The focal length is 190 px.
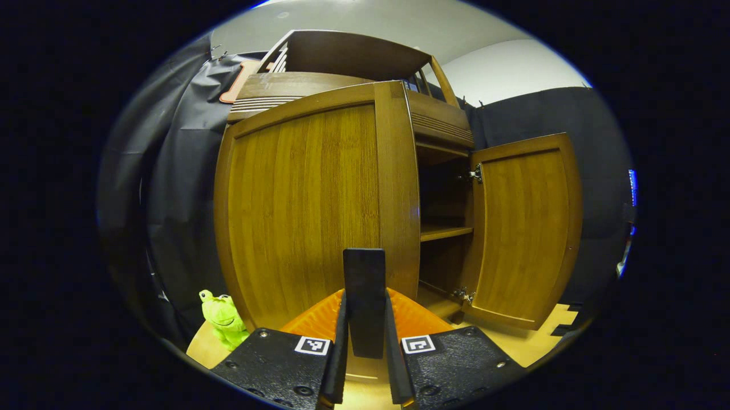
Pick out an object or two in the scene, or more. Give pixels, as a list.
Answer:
- green plush frog [222, 316]

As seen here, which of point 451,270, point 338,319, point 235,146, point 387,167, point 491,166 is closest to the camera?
point 338,319

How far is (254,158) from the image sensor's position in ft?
0.62

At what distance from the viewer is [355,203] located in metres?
0.17

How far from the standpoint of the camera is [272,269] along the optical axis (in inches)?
7.14

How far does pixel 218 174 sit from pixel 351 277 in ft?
0.79

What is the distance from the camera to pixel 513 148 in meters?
0.26

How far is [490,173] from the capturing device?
0.33 m

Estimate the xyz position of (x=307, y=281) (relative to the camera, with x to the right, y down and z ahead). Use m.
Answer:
(-0.058, 0.087, 0.172)

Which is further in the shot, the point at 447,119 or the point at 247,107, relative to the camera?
the point at 447,119

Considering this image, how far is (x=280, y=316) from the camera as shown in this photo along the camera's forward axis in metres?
0.18

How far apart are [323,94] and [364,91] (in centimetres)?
5.2

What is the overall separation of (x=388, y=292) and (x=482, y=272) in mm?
377

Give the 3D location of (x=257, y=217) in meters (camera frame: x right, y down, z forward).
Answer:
(-0.123, 0.012, 0.188)

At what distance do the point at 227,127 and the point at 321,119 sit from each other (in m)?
0.17

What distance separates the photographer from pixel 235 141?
198mm

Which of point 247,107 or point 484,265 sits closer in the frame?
point 247,107

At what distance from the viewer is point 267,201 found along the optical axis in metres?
0.19
